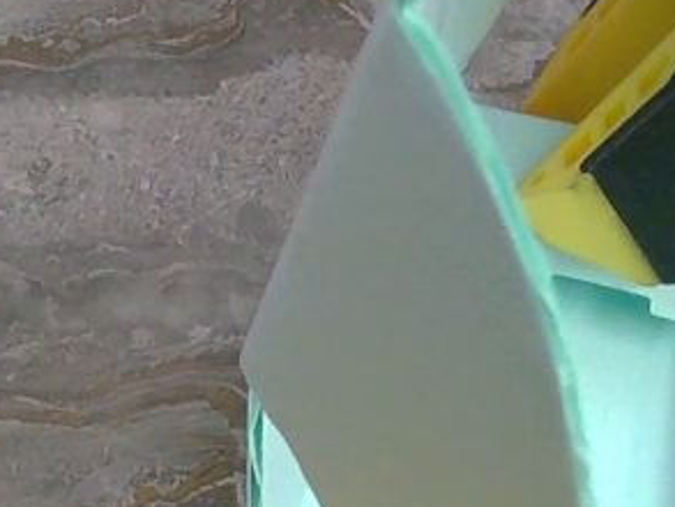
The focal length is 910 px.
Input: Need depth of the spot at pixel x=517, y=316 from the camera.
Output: 5.4 cm
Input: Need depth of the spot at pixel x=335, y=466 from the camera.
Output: 7.3 cm
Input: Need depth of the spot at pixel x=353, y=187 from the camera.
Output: 6.4 cm
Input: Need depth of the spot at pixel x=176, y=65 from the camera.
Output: 28.2 cm
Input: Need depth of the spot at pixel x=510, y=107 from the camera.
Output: 31.1 cm
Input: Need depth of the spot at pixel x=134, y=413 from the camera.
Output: 21.8 cm
